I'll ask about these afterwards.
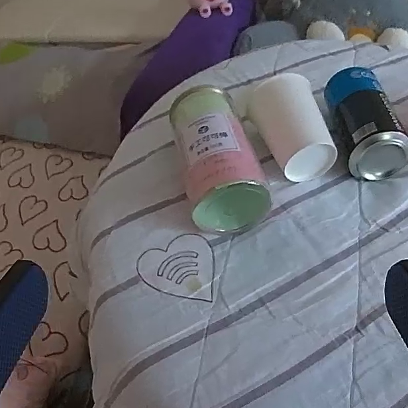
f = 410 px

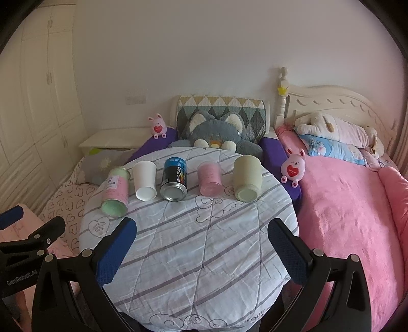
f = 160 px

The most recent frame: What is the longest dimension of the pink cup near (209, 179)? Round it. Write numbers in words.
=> nine centimetres
